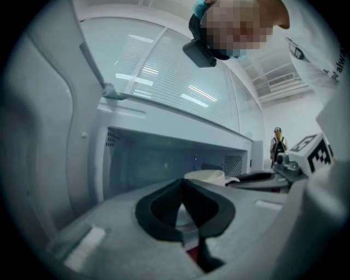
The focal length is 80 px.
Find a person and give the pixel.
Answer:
(277, 144)

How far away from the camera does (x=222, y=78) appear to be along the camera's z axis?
0.895 m

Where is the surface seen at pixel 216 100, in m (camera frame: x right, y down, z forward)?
(0.401, -0.393, 0.743)

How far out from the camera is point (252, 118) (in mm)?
1314

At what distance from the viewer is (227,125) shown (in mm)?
795

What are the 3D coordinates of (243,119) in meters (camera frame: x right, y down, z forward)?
(1.039, -0.322, 1.054)

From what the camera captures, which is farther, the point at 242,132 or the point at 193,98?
the point at 242,132

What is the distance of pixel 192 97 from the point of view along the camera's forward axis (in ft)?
1.948

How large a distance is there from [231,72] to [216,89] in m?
0.999

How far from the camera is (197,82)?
2.119ft

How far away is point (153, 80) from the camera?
45.0 cm

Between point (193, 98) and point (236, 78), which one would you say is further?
point (236, 78)

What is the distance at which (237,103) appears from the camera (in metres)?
1.010

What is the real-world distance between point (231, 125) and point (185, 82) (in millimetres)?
673

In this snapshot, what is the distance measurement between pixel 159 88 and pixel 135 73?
0.173 metres

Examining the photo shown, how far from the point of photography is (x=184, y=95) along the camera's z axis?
0.558m

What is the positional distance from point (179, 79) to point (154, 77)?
201mm
